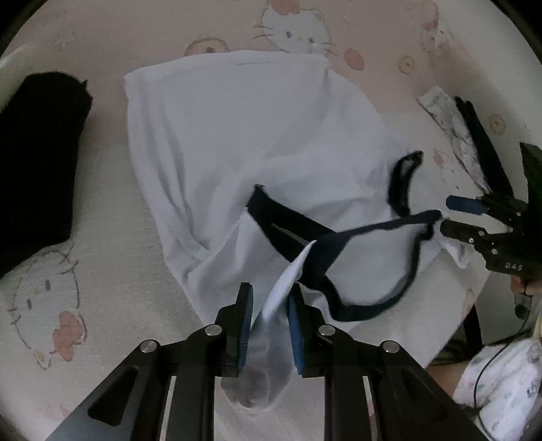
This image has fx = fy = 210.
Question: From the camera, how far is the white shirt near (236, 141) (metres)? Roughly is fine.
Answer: 0.20 metres

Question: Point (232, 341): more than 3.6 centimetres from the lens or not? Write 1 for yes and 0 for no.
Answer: 1

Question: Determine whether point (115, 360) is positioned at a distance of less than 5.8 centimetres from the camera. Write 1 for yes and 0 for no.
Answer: 0

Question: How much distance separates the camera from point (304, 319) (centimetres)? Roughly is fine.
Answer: 9 centimetres

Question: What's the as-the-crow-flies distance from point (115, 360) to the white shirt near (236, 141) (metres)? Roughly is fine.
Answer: 0.23 metres

